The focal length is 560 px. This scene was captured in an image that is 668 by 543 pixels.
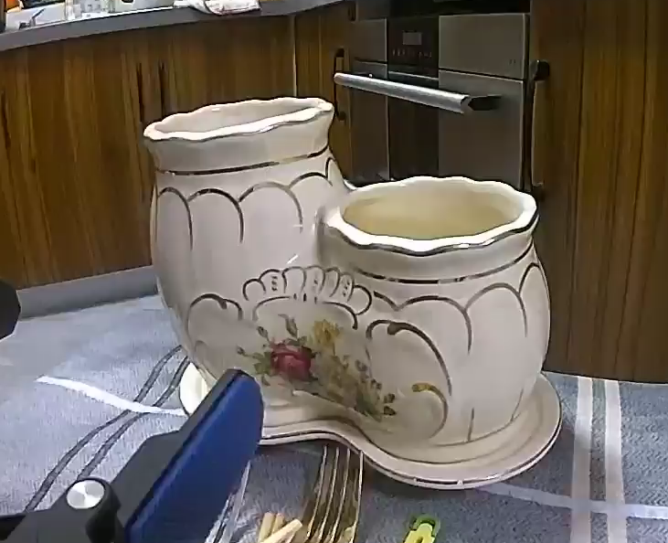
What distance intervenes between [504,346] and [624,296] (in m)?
0.352

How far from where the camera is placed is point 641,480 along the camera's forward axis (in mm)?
209

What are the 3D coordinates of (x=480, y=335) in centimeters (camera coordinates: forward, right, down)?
(18.6, 4.9, 2.2)

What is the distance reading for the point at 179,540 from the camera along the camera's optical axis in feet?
0.260

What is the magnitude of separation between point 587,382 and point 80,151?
1.464m

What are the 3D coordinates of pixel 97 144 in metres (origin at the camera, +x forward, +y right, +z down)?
(1.422, -0.666, -0.320)

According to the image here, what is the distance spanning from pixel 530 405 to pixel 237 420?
16.7 cm

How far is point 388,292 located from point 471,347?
3.4 cm

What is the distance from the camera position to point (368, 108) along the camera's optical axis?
1014mm

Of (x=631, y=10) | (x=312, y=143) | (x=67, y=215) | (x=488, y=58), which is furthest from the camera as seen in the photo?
(x=67, y=215)

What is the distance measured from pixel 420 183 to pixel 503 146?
0.421m

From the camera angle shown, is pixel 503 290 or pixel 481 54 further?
pixel 481 54

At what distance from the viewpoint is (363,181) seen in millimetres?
1120

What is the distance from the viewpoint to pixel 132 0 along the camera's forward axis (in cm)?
164.7

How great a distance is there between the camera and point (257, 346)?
224 millimetres

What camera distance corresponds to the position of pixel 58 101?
1.342 m

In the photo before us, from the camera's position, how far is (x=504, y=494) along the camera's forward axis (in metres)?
0.222

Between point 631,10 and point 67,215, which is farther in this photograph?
point 67,215

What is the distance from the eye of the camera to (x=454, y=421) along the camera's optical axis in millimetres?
200

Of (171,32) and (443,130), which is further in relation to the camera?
(171,32)

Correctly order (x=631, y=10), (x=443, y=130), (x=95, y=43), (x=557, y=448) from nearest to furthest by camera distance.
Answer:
1. (x=557, y=448)
2. (x=631, y=10)
3. (x=443, y=130)
4. (x=95, y=43)

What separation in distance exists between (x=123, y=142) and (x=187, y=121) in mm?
1324

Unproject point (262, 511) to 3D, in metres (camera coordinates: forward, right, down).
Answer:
(0.231, -0.036, 0.104)
